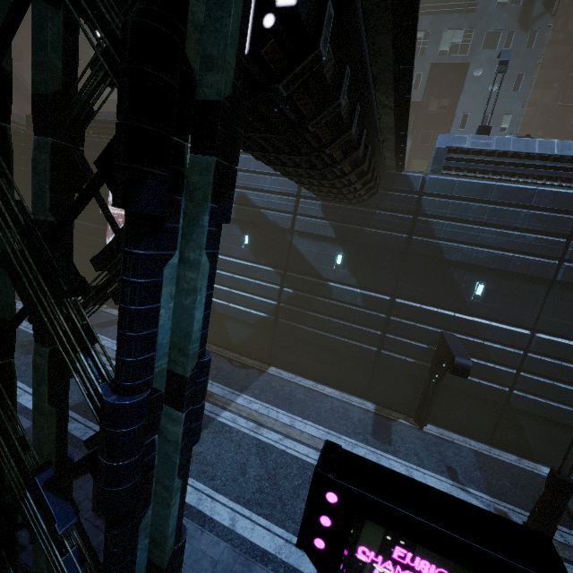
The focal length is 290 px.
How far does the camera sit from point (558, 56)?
39719mm

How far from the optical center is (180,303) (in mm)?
3299

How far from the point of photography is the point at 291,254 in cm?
1633

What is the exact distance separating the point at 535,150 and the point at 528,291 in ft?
19.7

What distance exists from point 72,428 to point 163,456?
9.58 m

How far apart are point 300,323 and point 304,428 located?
18.5ft

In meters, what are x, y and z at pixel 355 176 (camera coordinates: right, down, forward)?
(2.27, -3.59, 9.38)

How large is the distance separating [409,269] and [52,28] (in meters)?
14.2

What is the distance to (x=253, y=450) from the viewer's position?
35.9 feet

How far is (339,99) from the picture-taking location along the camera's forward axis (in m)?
4.71

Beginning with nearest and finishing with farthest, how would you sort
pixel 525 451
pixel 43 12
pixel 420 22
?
pixel 43 12 < pixel 525 451 < pixel 420 22

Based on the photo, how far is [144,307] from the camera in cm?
256

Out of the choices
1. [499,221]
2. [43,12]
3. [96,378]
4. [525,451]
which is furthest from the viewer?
[525,451]

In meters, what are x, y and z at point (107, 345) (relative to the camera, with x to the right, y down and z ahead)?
(-10.33, 3.39, 16.56)

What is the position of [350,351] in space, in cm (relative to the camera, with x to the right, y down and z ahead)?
(349, 354, 1562)

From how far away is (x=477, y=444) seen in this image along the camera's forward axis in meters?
13.8

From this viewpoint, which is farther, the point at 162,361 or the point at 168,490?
the point at 168,490

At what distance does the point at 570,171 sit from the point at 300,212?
38.4 feet

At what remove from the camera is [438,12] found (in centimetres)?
2461

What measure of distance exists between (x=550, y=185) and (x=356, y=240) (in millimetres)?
8157

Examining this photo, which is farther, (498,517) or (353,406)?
(353,406)

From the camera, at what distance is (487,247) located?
42.5 ft

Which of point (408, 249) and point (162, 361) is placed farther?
point (408, 249)
